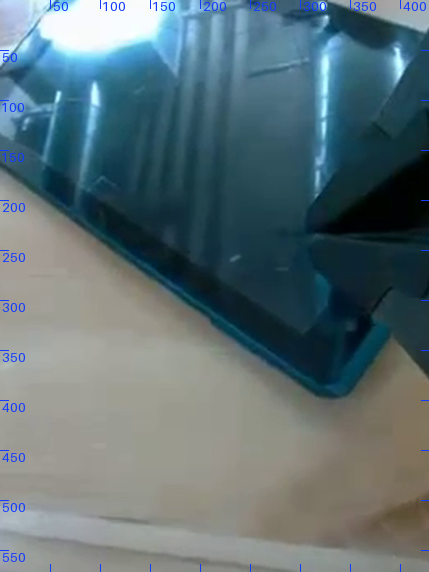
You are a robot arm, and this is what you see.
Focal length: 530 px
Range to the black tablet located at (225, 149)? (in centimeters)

about 17.8 cm

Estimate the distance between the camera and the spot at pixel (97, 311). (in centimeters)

about 17.7 cm

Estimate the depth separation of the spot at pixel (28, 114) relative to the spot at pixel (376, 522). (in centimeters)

about 8.4 cm

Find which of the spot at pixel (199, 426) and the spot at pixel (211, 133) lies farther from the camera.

the spot at pixel (211, 133)

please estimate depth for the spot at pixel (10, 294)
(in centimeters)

about 19.3 cm

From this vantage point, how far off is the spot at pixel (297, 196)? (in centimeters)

about 16.2 cm

